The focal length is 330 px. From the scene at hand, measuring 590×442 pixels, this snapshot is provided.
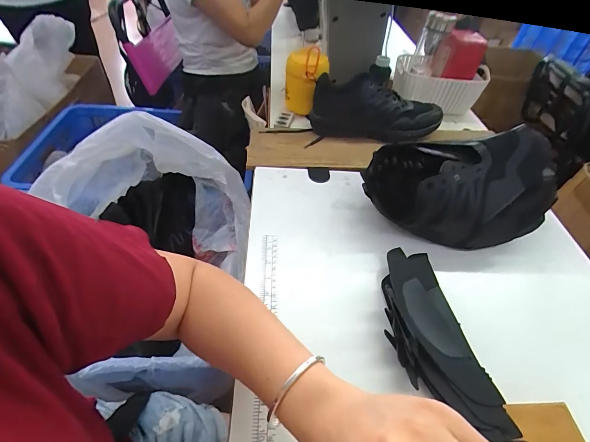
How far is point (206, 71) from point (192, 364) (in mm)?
891

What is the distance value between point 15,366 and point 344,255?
0.373 m

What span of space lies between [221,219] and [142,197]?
17.2cm

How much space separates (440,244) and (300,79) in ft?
1.481

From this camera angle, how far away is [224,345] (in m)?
0.293

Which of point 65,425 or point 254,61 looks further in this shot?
point 254,61

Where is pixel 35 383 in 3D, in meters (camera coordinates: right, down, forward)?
(-0.159, 0.099, 0.199)

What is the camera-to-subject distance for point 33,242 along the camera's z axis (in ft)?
0.625

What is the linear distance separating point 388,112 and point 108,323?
1.981 feet

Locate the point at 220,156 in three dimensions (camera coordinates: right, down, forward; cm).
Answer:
(-15.1, -13.1, 65.5)

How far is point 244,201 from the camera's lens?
666 mm

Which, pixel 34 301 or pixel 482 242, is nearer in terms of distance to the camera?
pixel 34 301

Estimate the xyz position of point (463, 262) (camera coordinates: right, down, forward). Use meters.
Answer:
(0.248, 0.061, 0.478)

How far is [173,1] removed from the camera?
94.6 centimetres

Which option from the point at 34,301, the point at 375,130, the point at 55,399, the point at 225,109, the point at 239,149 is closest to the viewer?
the point at 34,301

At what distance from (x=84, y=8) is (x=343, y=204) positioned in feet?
4.968

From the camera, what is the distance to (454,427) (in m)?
0.162

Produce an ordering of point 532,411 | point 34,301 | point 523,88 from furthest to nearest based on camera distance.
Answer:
point 523,88, point 532,411, point 34,301

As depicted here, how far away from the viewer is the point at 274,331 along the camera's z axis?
282mm

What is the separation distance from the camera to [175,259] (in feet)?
1.146

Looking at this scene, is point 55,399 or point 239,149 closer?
point 55,399

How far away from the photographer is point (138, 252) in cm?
28.1

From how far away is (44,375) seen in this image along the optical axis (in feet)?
0.679
